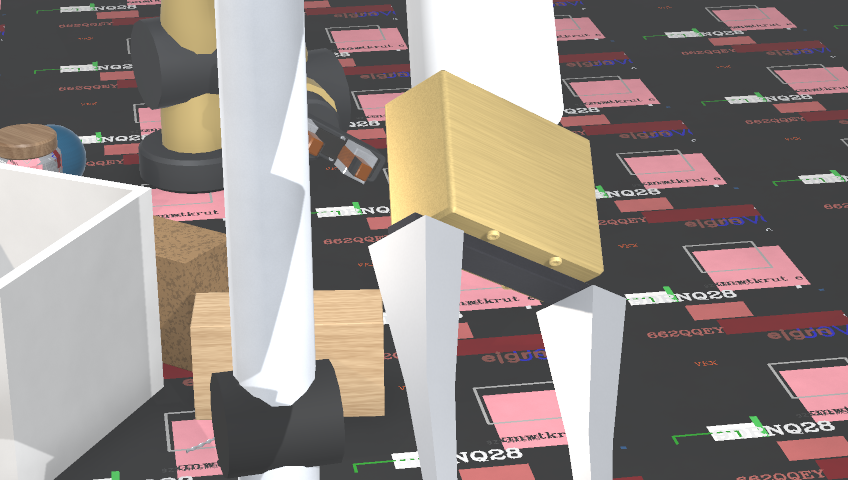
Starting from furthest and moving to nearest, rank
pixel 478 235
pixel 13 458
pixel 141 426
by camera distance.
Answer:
1. pixel 141 426
2. pixel 13 458
3. pixel 478 235

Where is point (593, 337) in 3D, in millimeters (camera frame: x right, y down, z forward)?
(64, 37, 755)

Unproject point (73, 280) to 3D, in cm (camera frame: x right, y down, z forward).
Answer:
(-25.2, 2.9, 142.8)

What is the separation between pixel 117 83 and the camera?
7.423 feet

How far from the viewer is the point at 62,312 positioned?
4.661 feet

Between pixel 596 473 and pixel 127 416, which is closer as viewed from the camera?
pixel 596 473

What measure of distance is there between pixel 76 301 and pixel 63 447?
10.9cm

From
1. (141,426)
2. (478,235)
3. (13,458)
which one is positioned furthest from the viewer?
(141,426)

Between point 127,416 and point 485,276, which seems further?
point 127,416

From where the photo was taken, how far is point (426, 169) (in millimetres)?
733

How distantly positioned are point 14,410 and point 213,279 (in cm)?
26.1

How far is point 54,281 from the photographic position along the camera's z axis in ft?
4.608

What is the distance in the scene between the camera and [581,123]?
2134 millimetres

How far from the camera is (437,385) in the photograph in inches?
27.20

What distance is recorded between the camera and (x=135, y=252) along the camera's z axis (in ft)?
4.933

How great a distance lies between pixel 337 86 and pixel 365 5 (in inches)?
28.45

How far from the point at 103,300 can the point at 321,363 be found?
0.342 m

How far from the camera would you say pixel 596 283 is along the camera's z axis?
5.757 ft

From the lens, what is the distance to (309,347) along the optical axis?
115.4 cm

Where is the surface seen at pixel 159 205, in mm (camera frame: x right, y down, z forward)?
(-256, -33, 1926)

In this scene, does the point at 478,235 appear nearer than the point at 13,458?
Yes

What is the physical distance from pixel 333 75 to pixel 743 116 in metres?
0.532
